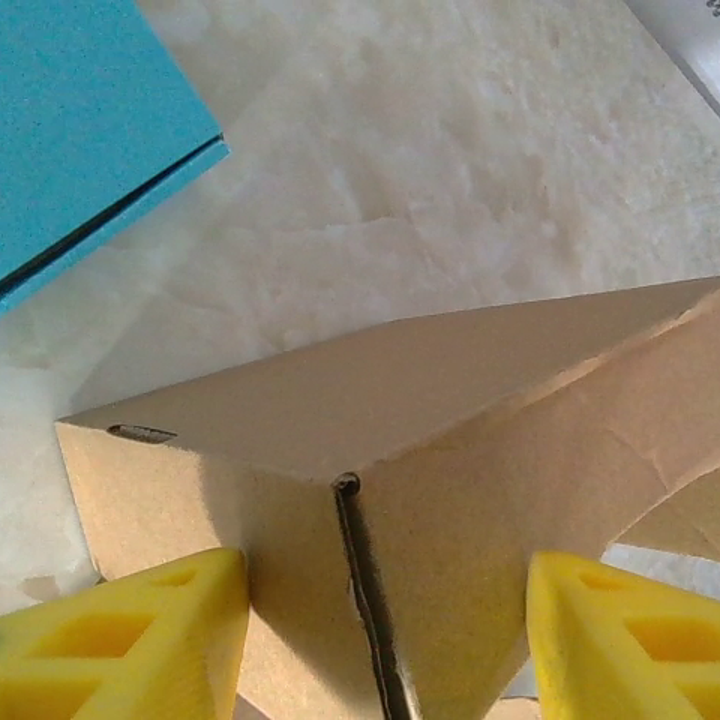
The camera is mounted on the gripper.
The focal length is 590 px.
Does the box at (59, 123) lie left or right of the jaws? Left
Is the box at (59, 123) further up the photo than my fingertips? Yes
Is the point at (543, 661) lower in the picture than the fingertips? Yes
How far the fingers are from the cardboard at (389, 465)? 27 millimeters
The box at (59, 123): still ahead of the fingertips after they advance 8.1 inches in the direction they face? No
